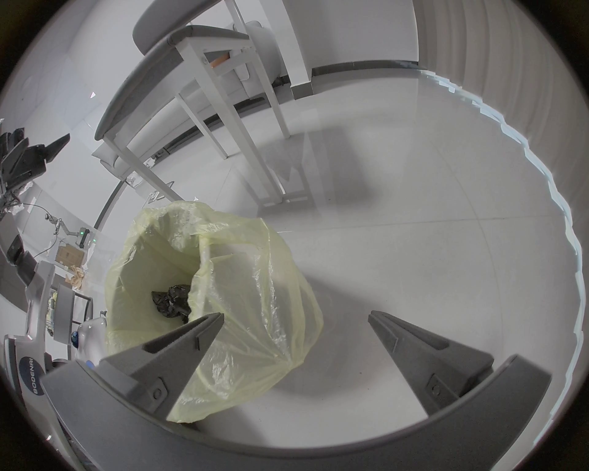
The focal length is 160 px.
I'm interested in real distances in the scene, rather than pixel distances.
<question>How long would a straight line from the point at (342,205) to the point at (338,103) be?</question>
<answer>28.5 inches</answer>
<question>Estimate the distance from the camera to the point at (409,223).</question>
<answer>12.0 inches</answer>
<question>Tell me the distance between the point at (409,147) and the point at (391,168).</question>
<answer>5.5 inches</answer>
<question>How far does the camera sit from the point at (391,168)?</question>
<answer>15.3 inches</answer>
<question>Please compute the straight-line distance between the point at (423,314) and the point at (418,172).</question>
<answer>14.4 inches</answer>
